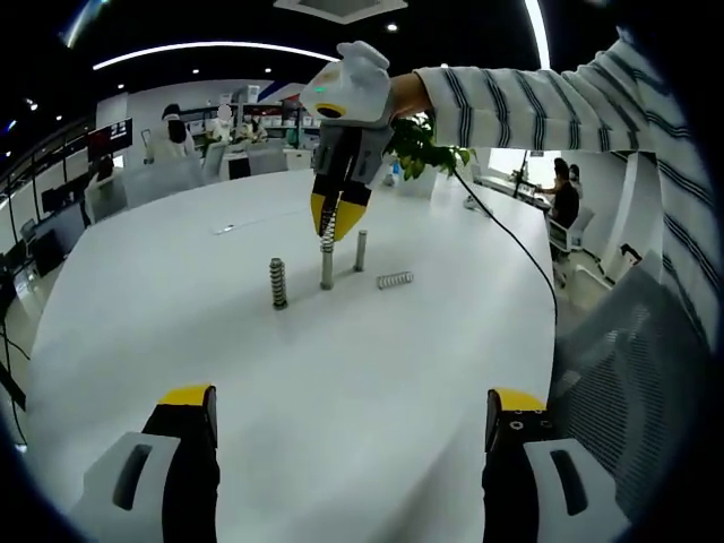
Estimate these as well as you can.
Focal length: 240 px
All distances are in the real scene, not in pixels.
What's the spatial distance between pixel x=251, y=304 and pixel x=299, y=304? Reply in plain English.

Going straight from pixel x=251, y=304 to pixel x=299, y=304 covers 5.6 centimetres.

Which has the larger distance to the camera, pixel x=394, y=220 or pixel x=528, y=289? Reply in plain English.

Comparing how far pixel x=394, y=220 and pixel x=528, y=289 are from the camera, the farther is pixel x=394, y=220.

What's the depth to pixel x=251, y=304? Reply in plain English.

Pixel x=251, y=304 has a depth from the camera of 25.7 centimetres.

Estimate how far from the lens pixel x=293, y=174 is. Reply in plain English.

In this image, the depth of pixel x=293, y=174 is roughly 101.5 centimetres.

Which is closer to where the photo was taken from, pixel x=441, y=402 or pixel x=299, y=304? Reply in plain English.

Between pixel x=441, y=402 and pixel x=299, y=304, the lens is nearest to pixel x=441, y=402.

